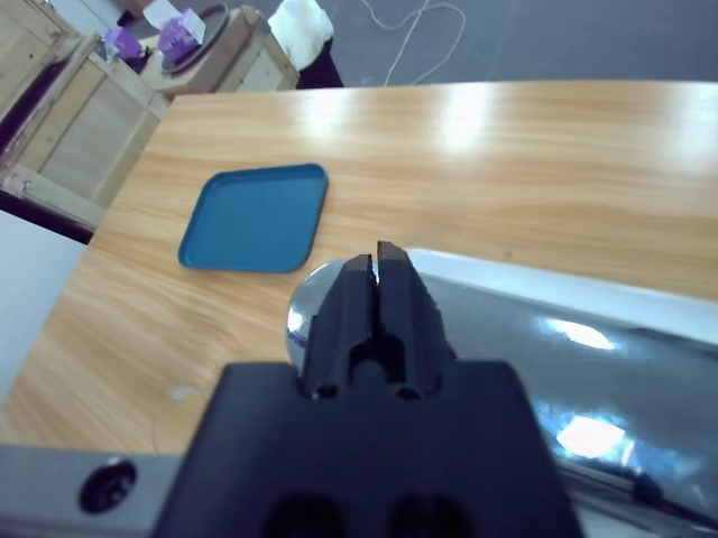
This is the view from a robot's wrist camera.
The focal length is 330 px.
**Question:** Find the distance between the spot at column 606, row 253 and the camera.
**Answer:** About 30.4 cm.

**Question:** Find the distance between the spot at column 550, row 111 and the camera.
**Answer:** About 37.5 cm.

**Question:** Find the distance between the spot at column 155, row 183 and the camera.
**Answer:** About 61.8 cm.

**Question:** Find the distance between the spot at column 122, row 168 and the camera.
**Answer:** About 86.5 cm.

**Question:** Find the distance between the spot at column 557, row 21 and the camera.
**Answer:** About 135.0 cm.

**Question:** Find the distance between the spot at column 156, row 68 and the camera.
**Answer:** About 107.1 cm.

